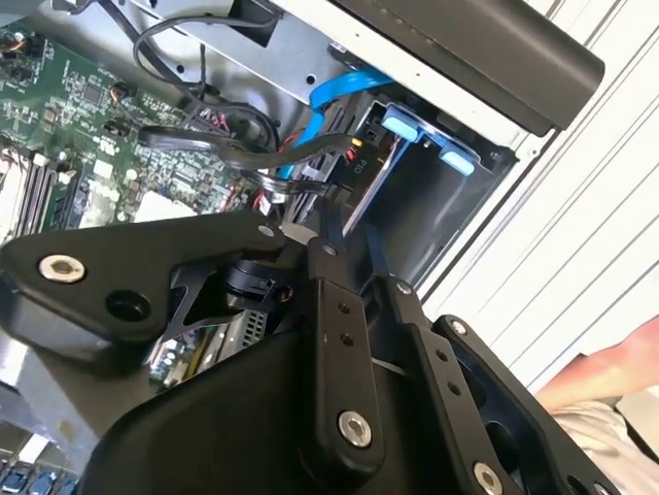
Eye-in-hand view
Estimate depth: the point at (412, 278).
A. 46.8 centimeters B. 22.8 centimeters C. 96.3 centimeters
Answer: B
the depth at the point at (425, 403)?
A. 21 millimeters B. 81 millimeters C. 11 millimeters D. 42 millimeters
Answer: B
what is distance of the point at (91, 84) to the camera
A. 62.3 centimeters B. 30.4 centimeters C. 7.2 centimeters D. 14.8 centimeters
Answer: B
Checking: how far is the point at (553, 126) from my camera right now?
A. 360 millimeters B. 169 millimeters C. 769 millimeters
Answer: B
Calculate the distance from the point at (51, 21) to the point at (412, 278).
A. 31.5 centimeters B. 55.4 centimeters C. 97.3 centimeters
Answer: A
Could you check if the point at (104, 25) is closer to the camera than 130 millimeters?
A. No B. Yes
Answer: A
